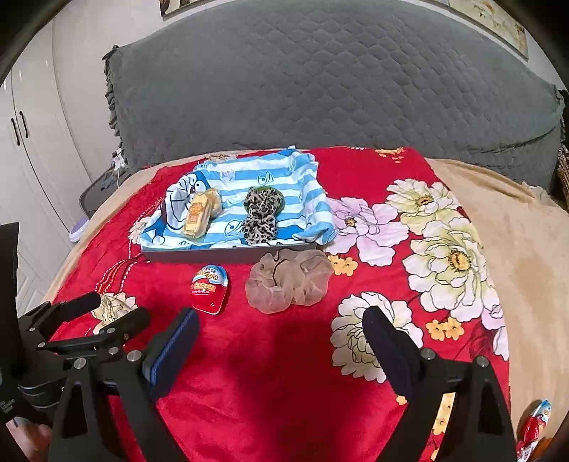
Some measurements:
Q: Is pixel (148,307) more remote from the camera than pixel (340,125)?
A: no
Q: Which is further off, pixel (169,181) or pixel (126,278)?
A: pixel (169,181)
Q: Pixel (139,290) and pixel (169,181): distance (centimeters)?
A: 35.8 centimetres
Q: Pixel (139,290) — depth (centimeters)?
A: 31.1 centimetres
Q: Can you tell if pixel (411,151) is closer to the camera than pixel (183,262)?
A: no
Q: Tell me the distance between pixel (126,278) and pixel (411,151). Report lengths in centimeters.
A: 71.9 centimetres
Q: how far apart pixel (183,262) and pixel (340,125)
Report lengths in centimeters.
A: 56.9 centimetres
